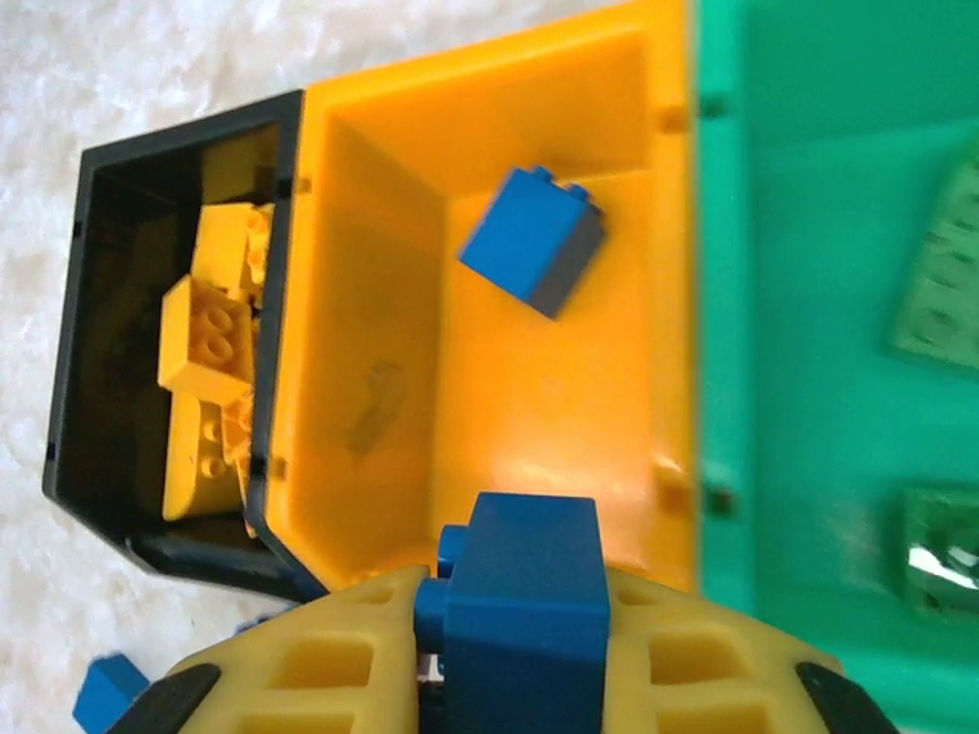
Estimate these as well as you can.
If the gripper were to line up with the green bin @ (796, 306), would it shift left or right?
=> right
Based on this wrist cam shot, is the orange rectangular plastic bin @ (459, 398) left of where the TCP is now? Return a boolean.
=> true
how much to move the arm left or right and up or down so it lines up with the blue studded plastic brick
No need to be exact.
=> right 0 centimeters, then up 2 centimeters
For a student exercise: find the displacement, in the gripper frame, from the fingertips to the black bin @ (130, 260). No need to be exact.
=> left 15 centimeters, then up 1 centimeter, then forward 18 centimeters
Along the gripper's pointing direction, would the orange rectangular plastic bin @ (459, 398) lie beyond a 9 centimeters advance? Return a boolean.
=> true
